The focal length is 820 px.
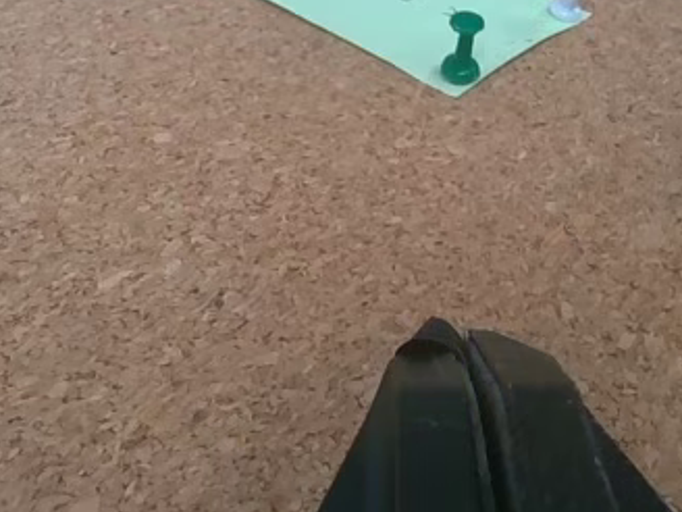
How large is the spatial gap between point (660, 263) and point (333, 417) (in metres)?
0.059

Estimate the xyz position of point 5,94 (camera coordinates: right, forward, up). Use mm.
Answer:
(-64, 162, 31)

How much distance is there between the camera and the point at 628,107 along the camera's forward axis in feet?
0.522

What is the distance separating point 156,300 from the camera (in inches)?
4.81

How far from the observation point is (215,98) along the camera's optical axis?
161 millimetres

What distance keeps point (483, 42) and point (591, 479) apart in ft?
0.419

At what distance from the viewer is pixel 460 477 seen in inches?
2.68

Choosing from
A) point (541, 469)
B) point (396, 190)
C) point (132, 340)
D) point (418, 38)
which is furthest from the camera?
point (418, 38)

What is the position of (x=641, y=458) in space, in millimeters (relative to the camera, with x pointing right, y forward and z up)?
(39, 102, -26)

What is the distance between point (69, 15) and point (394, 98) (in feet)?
0.253

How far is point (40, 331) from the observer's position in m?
0.118

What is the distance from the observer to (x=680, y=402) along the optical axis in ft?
0.353

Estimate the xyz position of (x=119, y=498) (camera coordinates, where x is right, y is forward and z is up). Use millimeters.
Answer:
(-26, 99, -29)

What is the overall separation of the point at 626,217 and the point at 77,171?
0.094m

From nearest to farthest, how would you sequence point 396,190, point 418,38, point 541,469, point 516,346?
point 541,469, point 516,346, point 396,190, point 418,38

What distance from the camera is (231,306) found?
0.397 ft

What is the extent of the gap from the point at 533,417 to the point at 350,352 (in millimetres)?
43

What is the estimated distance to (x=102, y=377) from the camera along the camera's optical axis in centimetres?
11.2

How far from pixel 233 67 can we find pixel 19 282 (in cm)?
6.6

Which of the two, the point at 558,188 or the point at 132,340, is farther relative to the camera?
the point at 558,188

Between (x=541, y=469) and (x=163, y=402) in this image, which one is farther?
(x=163, y=402)

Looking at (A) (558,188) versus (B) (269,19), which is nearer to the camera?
(A) (558,188)

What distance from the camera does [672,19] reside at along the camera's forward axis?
0.185 m
